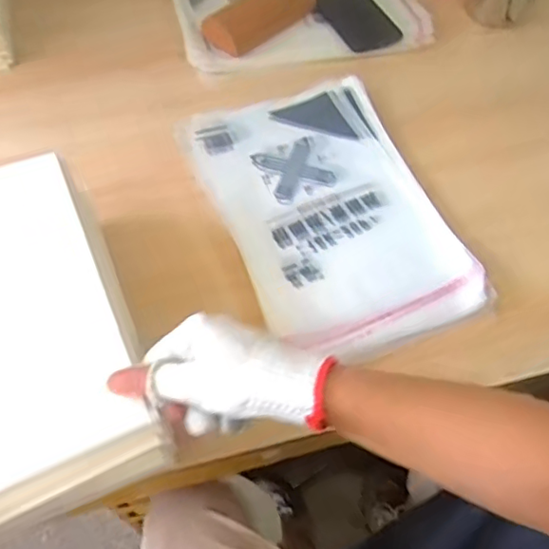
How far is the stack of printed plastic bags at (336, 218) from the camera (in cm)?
60.2
